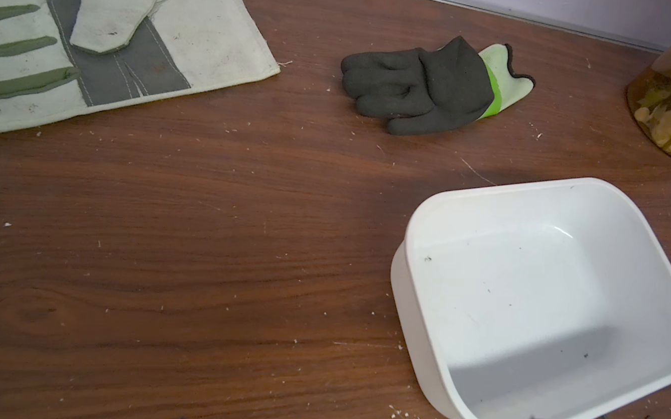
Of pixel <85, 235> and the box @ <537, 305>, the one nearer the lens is pixel <85, 235>.
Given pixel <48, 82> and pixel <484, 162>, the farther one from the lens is pixel <484, 162>.
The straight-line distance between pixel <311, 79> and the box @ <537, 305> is 30.3 cm.
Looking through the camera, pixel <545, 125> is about 41.8 cm away.
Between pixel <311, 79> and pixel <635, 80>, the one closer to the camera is pixel <311, 79>.
